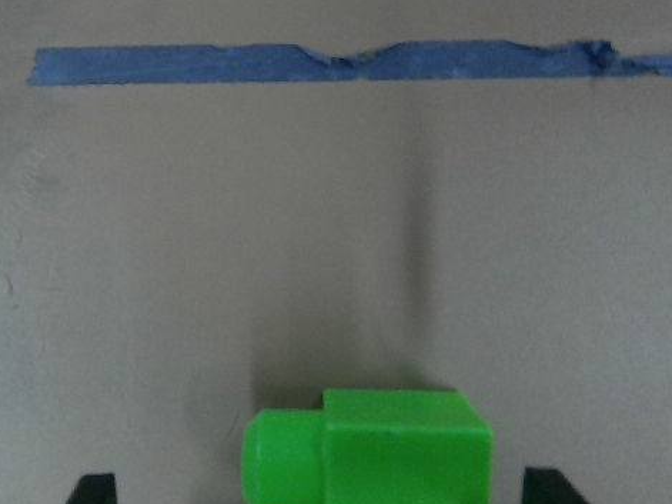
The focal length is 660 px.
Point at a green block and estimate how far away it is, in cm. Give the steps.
Position in the image: (385, 467)
Edges: (243, 489), (488, 489)
Apparent size = 488 − 243 = 245 px
Real size ≈ 5.8 cm
Depth = focal length × real size / apparent size = 660 × 5.8 / 245 = 15.6 cm
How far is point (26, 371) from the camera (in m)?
0.19
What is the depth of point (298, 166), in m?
0.18
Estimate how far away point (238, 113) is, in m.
0.18
